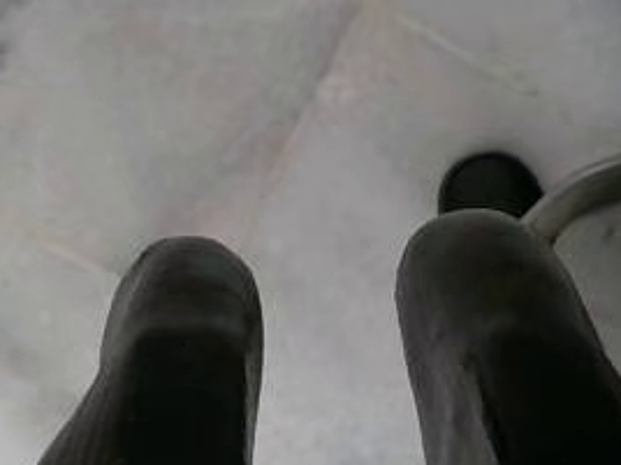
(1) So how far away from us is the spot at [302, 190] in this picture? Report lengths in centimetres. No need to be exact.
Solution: about 63 centimetres
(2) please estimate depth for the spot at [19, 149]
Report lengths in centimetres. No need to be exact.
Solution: about 65 centimetres
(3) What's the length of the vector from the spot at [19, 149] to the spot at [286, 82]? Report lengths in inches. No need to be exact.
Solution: about 8 inches
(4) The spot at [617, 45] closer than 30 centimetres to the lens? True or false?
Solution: false
